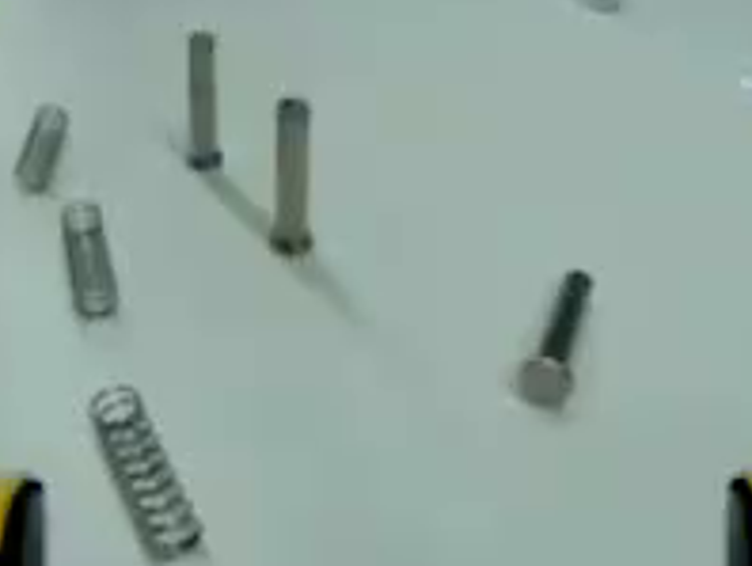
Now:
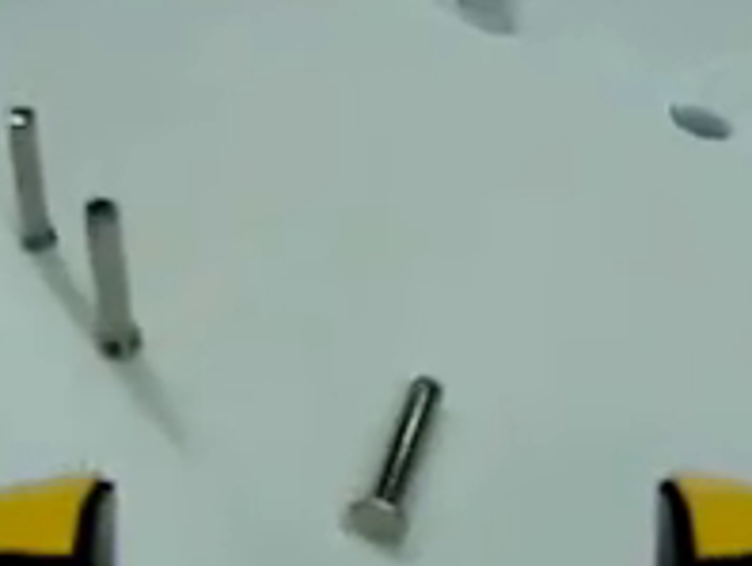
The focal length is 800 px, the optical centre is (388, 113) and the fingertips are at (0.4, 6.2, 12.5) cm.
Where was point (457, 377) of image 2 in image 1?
[602, 277]
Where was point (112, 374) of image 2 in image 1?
[284, 268]
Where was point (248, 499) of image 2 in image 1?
[418, 367]
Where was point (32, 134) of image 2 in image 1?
[210, 59]
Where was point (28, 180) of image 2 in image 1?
[203, 101]
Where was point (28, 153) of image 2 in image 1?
[206, 76]
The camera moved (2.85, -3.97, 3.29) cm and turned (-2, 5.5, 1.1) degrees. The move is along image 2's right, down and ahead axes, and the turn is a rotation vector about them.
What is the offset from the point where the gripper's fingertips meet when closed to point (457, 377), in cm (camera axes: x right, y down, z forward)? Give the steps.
In image 1: (602, 277)
Lens distortion: small
Corrected for the turn = (602, 277) rotated by (2, -5.5, -1.1) degrees = (523, 242)
Disparity in y = 242 - 377 = -135 px
Pixels from centre = 242 - 113 = 129 px
Depth = (focal length × move down - pixels from centre × move ahead) / disparity = (800 × (-3.97) - 129 × 3.29) / (-135) = (-3176 - 424.41) / (-135) = -3600.41 / (-135) = 26.7 cm
Right of the camera ≈ 2.4 cm
Down from the camera ≈ 9.2 cm
From the fingertips = (right, down, depth) - fingertips = (2.4, 9.2, 26.7) - (0.4, 6.2, 12.5) = (2.0, 3.0, 14.2) cm
Would closing now pinch that exact spot? no
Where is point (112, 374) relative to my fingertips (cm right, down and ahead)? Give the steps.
In image 1: (284, 268)
Lens distortion: too large to triangulate
Depth ≈ 24.3 cm
Right of the camera ≈ -9.1 cm
Down from the camera ≈ 8.6 cm
From the fingertips = (right, down, depth) - fingertips = (-9.1, 8.6, 24.3) - (0.4, 6.2, 12.5) = (-9.5, 2.4, 11.8) cm
Would closing now pinch that exact spot? no
